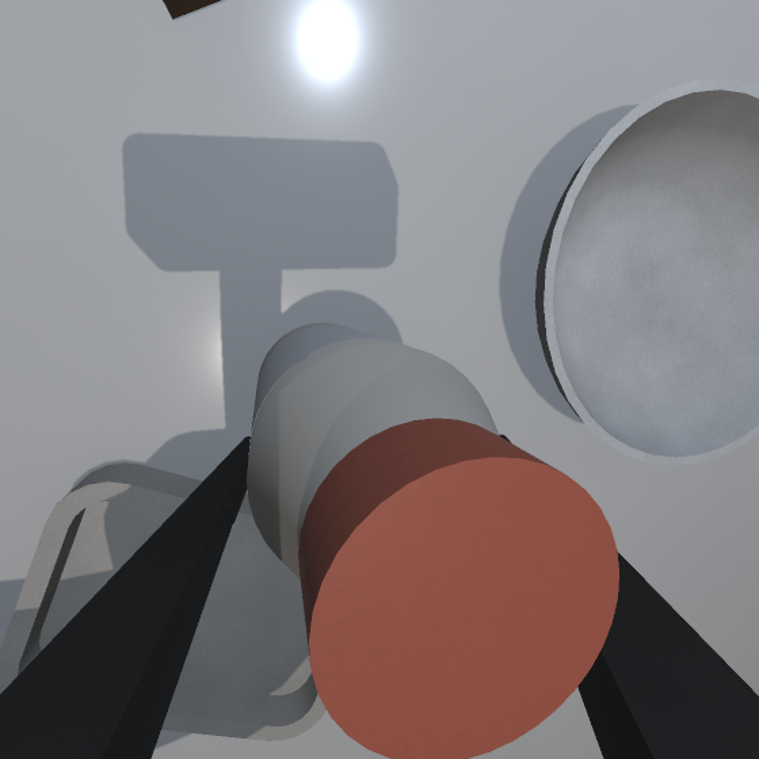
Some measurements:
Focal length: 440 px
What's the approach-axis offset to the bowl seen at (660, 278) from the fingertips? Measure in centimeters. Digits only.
5.7

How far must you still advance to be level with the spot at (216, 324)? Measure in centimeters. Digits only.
1.9

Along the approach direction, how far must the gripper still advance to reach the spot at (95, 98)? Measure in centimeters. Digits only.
3.1

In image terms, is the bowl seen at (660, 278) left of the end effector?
No

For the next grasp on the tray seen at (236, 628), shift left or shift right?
left

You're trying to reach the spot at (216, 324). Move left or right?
left

